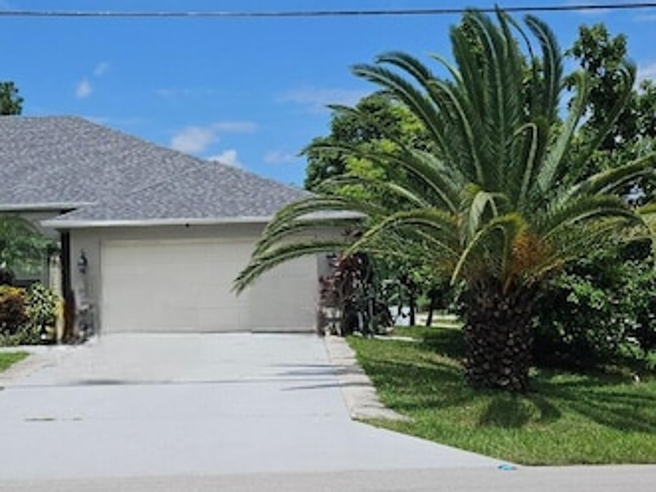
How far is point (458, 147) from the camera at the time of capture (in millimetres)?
14346

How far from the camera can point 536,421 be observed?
12.9 meters

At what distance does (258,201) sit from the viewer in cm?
2249

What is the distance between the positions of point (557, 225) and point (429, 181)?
187cm

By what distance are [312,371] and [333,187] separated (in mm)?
5212

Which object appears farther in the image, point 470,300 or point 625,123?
point 625,123

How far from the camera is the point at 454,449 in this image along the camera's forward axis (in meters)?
10.1

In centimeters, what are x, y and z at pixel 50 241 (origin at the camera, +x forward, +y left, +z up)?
(2196, 613, 11)

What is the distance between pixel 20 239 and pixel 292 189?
20.7 ft

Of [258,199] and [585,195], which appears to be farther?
[258,199]

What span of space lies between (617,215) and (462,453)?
15.4 feet

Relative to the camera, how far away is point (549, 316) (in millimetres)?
18734

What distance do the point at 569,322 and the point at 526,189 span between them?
528cm

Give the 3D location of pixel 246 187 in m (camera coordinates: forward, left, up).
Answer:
(23.61, 1.91, 1.37)

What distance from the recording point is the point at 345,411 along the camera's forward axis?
1241cm

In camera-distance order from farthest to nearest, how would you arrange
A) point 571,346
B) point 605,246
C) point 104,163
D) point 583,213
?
point 104,163, point 571,346, point 605,246, point 583,213

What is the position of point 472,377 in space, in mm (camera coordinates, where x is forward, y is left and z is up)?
(14968, -2110, -1932)

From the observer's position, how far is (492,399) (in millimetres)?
13981

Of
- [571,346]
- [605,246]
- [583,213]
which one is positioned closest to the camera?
[583,213]

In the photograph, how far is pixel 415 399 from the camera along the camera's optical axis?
13.6 meters

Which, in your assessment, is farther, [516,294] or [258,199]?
[258,199]

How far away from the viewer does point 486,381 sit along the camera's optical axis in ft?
48.5

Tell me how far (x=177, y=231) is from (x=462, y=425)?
11.1 meters
